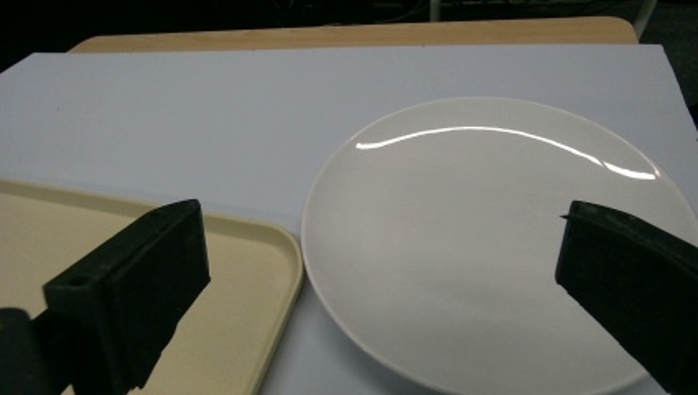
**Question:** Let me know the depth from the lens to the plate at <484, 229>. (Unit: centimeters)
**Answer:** roughly 20.6 cm

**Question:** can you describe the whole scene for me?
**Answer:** a large, glossy white plate sits empty on a pale surface, with part of a cream tray to its left. two dark gripper fingers reach in from the left and right edges. the background behind the table is dark, with a strip of light wood along the far edge.

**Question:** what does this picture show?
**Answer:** it shows an empty white plate and a cream tray on a pale tabletop, seen between two dark gripper fingers.

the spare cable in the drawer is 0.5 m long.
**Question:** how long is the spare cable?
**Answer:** 0.5 m

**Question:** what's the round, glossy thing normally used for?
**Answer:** it's a plate, normally used for serving or eating food.

